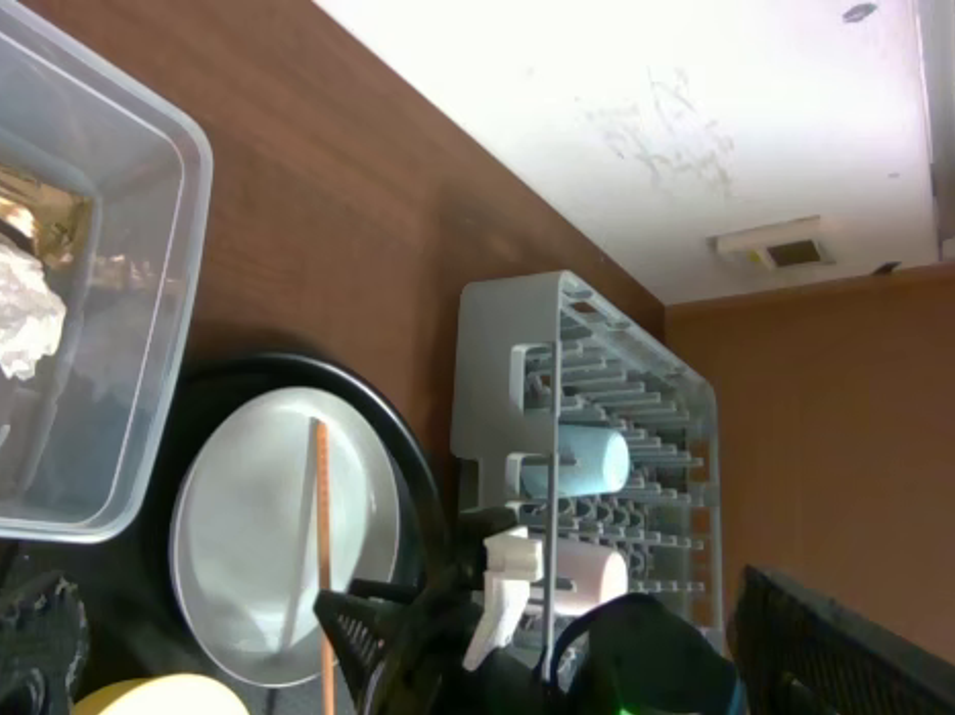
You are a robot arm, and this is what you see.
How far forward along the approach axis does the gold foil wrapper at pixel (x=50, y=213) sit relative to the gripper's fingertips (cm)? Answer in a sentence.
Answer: Projected onto the approach axis, the distance from the fingertips to the gold foil wrapper at pixel (x=50, y=213) comes to 24.7cm.
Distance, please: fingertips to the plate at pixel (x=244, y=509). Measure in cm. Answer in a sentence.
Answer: The distance separating the plate from the fingertips is 34.6cm.
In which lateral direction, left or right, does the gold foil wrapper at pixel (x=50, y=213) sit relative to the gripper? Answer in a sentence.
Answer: Relative to the end effector, the gold foil wrapper at pixel (x=50, y=213) falls on the left.
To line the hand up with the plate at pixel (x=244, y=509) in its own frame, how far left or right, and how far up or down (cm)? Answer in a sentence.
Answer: To center the plate at pixel (x=244, y=509) on the tool axis, the gripper moves 10.6cm to the left and 19.3cm down.
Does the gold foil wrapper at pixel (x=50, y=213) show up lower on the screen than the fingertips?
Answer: No.
